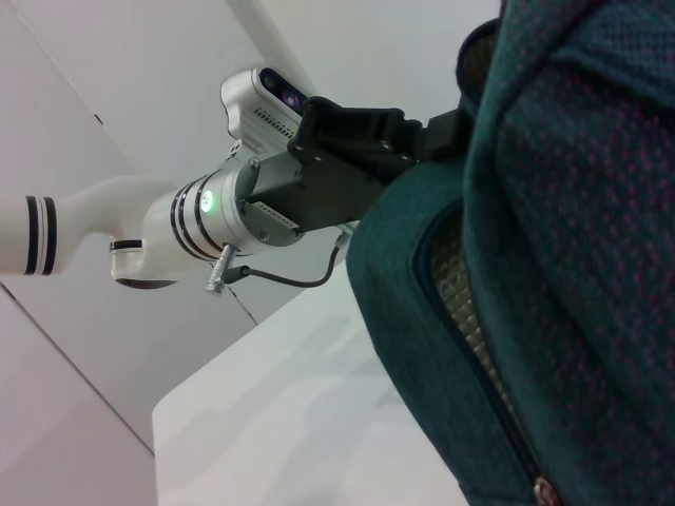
Between the spot at (167, 121) and the spot at (450, 88), the object deeper in the scene is the spot at (167, 121).
Seen from the camera, the spot at (406, 39) lies at a depth of 0.838 metres.
The spot at (131, 168) and the spot at (406, 39) sit about 0.676 metres from each other.
The distance of the spot at (238, 401) from the spot at (211, 102) is about 0.764 metres.
The photo places the spot at (131, 168) at a depth of 1.276 metres.
Comparing how far the spot at (238, 401) and the spot at (211, 102) are from the camera, the nearer is the spot at (238, 401).
The camera is separated from the spot at (310, 430) by 0.517 metres.
